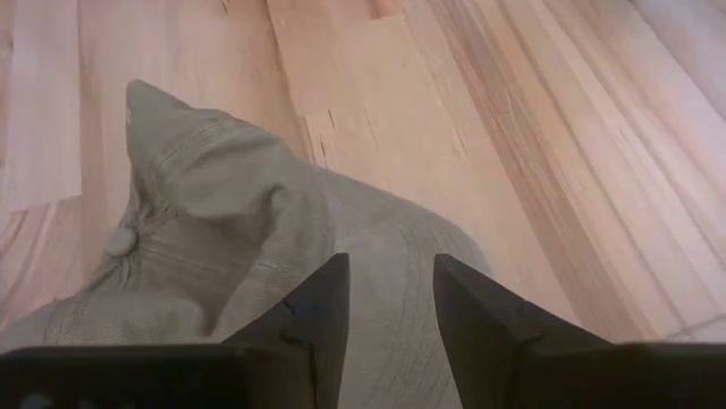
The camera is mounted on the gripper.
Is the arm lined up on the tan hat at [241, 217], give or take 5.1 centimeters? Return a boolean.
False
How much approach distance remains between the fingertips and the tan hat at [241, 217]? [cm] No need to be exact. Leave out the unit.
5
